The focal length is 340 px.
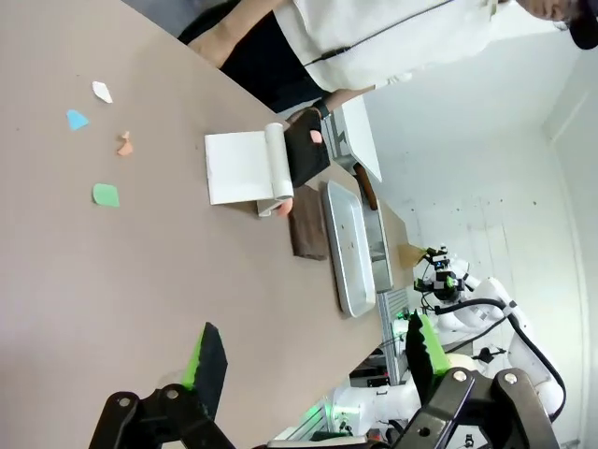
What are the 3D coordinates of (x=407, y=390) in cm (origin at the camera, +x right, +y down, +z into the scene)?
(31.6, 45.9, 94.4)

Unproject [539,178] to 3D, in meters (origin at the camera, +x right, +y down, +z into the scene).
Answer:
(2.903, -0.792, 3.447)

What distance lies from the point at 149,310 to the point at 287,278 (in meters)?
0.31

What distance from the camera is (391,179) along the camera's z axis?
14.365ft

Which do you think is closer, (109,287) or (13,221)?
(13,221)

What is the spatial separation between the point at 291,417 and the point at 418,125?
3716mm

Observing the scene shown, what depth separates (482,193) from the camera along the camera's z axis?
380.5cm

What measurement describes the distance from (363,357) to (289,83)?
0.75 m

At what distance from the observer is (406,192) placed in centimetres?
425.8

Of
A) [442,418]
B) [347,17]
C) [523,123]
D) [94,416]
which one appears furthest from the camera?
[523,123]

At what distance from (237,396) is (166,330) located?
14.6 cm

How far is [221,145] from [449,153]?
166.96 inches

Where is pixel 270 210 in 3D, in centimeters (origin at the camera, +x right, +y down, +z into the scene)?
(-5.7, -5.1, 54.5)

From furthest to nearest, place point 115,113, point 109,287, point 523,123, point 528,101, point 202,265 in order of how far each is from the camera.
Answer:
1. point 523,123
2. point 528,101
3. point 202,265
4. point 115,113
5. point 109,287

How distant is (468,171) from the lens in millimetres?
3915

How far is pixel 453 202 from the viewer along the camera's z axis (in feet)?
13.02

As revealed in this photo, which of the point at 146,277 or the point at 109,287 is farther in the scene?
the point at 146,277

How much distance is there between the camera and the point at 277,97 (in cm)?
79.4

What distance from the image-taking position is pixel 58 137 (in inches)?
9.38

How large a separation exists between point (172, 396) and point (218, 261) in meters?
0.34

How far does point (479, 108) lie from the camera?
3.14 m

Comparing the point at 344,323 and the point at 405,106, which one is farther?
the point at 405,106

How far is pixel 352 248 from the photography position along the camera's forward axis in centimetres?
102.0
